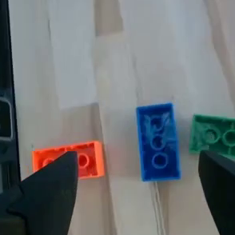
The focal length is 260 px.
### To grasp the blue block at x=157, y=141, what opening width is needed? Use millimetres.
33 millimetres.

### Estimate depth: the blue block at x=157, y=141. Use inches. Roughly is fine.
9 inches.

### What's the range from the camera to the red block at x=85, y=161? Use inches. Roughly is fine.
9 inches.

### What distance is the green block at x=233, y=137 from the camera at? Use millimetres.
210 millimetres.

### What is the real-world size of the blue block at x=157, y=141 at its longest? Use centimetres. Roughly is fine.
6 centimetres.

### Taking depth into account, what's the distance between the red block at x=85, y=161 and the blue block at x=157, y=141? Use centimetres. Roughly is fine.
7 centimetres.

